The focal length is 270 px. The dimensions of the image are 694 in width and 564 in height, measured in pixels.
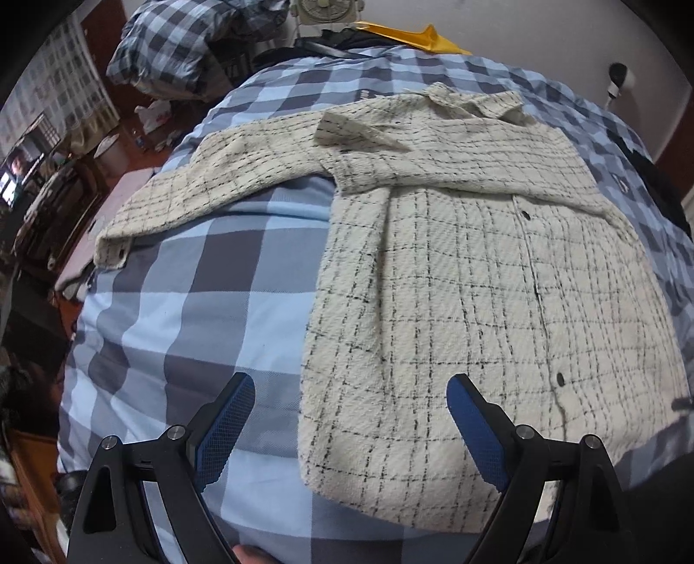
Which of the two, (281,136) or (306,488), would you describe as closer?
(306,488)

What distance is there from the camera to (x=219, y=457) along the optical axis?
0.235 ft

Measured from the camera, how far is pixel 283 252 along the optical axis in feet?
0.907

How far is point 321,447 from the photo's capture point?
182 millimetres

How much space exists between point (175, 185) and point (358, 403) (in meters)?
0.403

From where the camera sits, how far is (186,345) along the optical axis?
0.766 feet

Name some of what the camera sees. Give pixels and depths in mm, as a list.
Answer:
- checked bedspread [195, 304]: 254 mm

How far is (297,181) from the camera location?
0.308m

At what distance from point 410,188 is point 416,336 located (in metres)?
0.172

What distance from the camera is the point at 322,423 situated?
0.192 meters

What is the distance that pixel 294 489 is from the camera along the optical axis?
7.32 inches

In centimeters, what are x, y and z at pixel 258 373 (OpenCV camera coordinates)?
(-8.5, 6.5, 22.6)

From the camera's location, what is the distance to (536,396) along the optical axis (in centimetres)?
19.4

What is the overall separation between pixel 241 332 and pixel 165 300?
4.59 inches

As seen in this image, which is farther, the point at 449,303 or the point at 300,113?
the point at 300,113

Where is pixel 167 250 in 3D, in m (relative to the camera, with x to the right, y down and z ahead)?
(-0.240, -0.065, 0.285)

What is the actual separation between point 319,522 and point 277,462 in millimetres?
68
